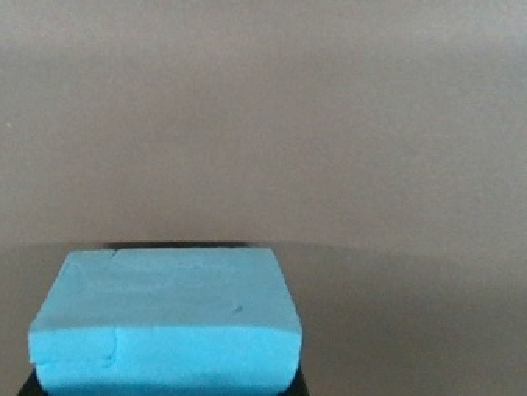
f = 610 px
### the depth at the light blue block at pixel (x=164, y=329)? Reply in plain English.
Roughly 12.7 centimeters.

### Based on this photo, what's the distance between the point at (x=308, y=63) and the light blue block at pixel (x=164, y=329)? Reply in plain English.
It comes to 8.9 centimeters.

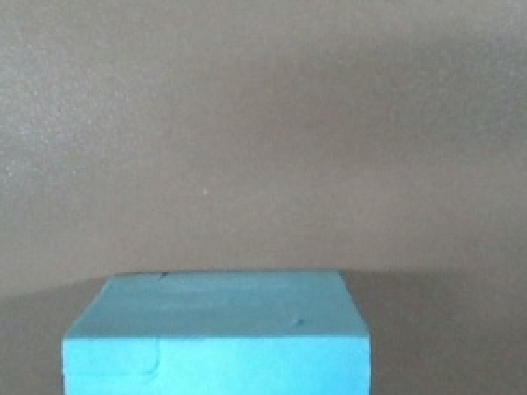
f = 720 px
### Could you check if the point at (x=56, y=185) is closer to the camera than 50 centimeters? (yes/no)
yes

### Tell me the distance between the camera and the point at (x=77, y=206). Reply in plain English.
I'd estimate 19.5 centimeters.

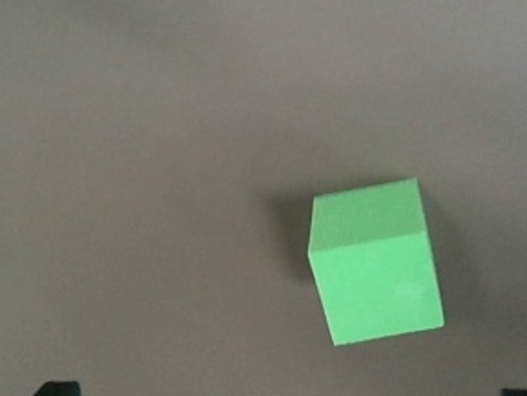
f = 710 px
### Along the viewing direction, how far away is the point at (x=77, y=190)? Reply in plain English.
It's 42.3 centimeters away.

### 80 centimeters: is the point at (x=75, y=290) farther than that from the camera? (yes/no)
no

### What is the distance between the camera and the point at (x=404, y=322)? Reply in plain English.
The point at (x=404, y=322) sits about 36.4 centimeters away.

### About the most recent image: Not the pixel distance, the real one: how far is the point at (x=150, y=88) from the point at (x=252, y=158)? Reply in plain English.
roughly 6.8 centimeters

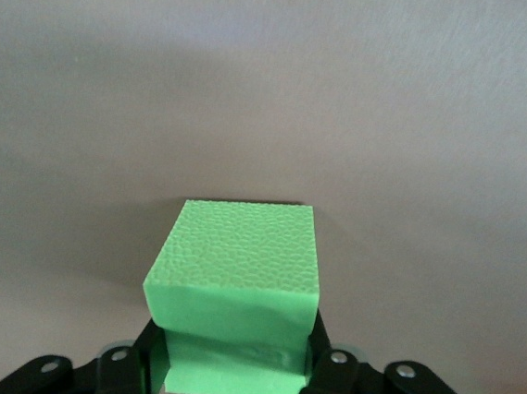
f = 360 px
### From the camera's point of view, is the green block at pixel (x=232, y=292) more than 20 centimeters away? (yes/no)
no

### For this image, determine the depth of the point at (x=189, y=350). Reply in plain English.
12.8 centimeters or so.

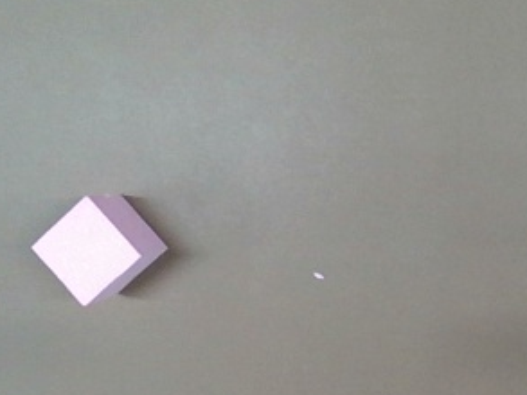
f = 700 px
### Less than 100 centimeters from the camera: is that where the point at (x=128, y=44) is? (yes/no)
yes

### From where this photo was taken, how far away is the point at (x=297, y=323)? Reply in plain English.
Roughly 56.8 centimeters from the viewpoint.

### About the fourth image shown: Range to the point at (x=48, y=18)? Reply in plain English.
14.6 centimeters from the camera.

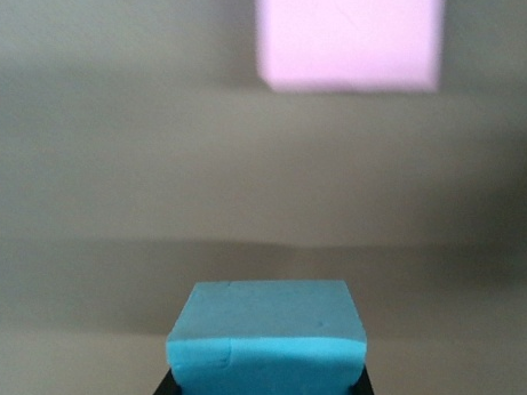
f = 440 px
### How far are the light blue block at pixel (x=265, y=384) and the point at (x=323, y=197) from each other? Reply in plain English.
Best guess: 11.7 centimeters.

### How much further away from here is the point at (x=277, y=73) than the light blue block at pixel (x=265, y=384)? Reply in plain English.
by 6.8 centimeters

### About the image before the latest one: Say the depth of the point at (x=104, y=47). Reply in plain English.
Maybe 59.3 centimeters.

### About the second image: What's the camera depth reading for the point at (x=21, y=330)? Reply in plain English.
The point at (x=21, y=330) sits about 19.9 centimeters away.

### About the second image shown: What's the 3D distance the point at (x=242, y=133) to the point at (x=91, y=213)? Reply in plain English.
My estimate is 4.6 centimeters.

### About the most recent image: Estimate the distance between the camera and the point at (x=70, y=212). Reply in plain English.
24.2 centimeters from the camera.

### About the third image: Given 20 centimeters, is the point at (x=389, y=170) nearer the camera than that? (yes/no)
no

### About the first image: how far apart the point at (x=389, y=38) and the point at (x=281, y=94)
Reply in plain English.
I'd say 3.4 centimeters.

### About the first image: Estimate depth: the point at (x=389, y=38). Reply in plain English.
That's 17.5 centimeters.

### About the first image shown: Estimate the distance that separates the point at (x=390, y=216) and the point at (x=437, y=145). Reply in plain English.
Approximately 2.6 centimeters.

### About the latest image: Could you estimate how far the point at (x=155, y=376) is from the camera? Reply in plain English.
Depth: 27.1 centimeters.

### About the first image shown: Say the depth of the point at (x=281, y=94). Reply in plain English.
The depth is 17.8 centimeters.

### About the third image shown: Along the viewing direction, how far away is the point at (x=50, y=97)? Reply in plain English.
About 39.9 centimeters.

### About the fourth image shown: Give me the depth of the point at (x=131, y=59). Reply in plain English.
About 15.0 centimeters from the camera.

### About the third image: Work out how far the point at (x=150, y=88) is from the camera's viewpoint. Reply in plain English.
39.0 centimeters, roughly.

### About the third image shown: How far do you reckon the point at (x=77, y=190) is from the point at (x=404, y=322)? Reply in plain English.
The distance is about 20.1 centimeters.

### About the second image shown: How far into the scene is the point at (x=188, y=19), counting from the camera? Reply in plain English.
Roughly 19.0 centimeters from the viewpoint.

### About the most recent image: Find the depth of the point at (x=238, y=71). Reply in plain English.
21.4 centimeters or so.

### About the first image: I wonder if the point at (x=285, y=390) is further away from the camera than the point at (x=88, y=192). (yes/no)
no

